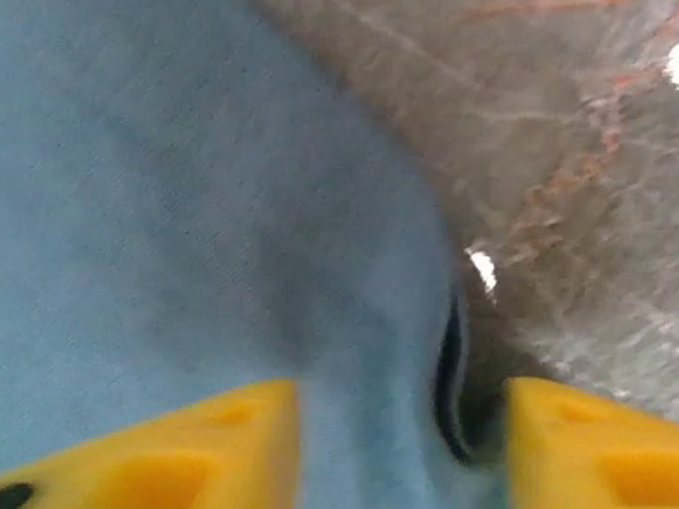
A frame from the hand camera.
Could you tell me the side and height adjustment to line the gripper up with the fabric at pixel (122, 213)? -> Move 41mm left and 22mm up to align with the fabric.
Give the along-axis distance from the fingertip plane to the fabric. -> Something like 15mm.
